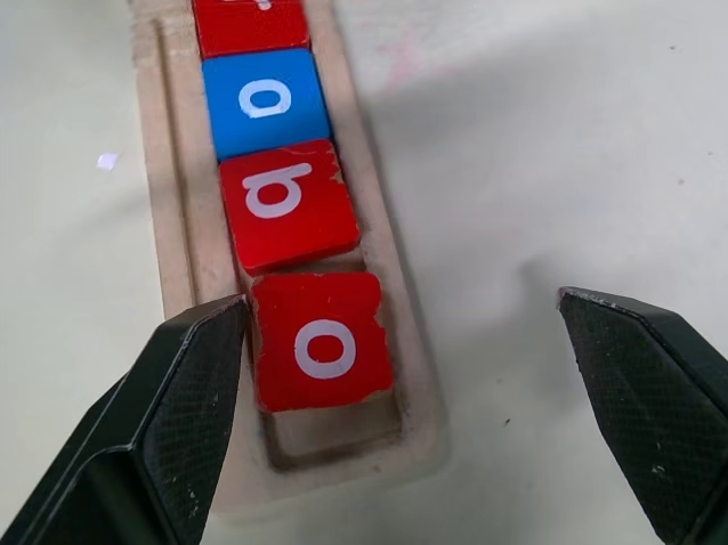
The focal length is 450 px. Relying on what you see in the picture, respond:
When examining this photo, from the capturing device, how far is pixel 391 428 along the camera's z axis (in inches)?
4.54

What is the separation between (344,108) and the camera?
137 millimetres

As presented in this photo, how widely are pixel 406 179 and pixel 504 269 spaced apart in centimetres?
4.2

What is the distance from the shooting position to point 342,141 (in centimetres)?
13.3

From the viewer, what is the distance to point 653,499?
0.233ft

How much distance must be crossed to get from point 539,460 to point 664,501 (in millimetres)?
59

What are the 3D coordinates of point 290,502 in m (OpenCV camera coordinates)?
(-0.018, 0.057, 0.111)

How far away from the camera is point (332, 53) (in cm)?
14.1

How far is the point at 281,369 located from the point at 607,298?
0.232 ft

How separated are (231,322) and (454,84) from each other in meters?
0.116

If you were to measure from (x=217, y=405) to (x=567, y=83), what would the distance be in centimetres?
15.7

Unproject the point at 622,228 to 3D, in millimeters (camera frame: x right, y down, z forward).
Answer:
(85, -14, 149)

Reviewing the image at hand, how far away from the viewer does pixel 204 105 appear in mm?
130

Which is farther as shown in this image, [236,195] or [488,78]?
[488,78]

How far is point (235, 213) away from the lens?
0.115 metres

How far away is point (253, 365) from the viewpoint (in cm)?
10.9

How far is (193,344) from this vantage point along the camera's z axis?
0.072m

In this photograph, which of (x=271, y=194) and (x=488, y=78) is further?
(x=488, y=78)

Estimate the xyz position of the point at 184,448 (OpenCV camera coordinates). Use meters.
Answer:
(-0.027, 0.026, 0.067)

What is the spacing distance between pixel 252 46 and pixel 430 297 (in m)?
0.089
